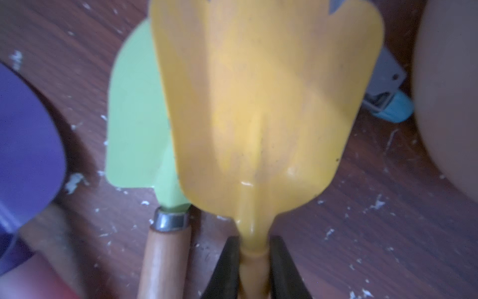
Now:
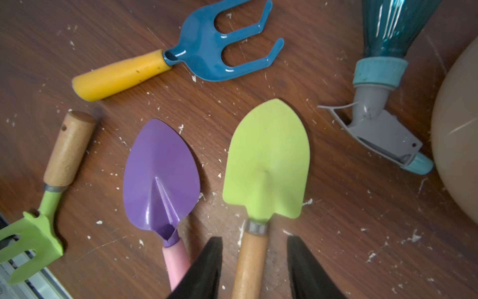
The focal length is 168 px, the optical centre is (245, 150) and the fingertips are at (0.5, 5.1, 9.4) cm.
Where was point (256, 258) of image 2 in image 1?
[168, 269]
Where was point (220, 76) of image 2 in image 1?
out of view
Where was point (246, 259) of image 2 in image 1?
[152, 272]
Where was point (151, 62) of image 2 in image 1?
out of view
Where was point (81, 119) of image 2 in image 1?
out of view
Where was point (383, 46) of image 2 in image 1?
out of view
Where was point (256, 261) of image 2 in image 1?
[168, 274]
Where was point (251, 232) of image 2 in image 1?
[160, 229]
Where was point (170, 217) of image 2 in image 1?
[5, 221]
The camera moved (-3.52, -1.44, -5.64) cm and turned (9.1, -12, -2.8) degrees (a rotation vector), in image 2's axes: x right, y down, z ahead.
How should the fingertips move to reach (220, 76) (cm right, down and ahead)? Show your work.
Match in image 1: out of view, so can't triangulate
Estimated depth ≈ 16.9 cm
Right of the camera ≈ -2.5 cm
Down from the camera ≈ -7.0 cm
Offset = (right, down, depth) - fingertips = (-2.5, -7.0, 16.9) - (0.5, 5.1, 9.4) = (-3.0, -12.1, 7.5) cm
Between the fingers? no
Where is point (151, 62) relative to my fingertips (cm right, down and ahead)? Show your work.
Match in image 1: out of view, so can't triangulate
Estimated depth ≈ 16.9 cm
Right of the camera ≈ -9.5 cm
Down from the camera ≈ -8.3 cm
Offset = (right, down, depth) - fingertips = (-9.5, -8.3, 16.9) - (0.5, 5.1, 9.4) = (-10.0, -13.4, 7.5) cm
Between the fingers? no
